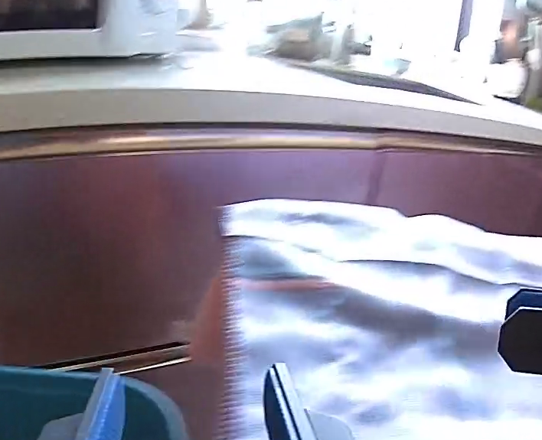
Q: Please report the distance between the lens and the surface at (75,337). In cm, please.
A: about 56.4 centimeters
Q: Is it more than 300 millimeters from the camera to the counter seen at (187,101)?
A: yes
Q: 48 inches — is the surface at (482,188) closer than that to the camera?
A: yes
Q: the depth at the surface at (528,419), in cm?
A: about 22.9 centimeters
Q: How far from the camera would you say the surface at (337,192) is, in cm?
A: about 70.0 centimeters
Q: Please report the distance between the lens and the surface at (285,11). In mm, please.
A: about 1098 millimeters
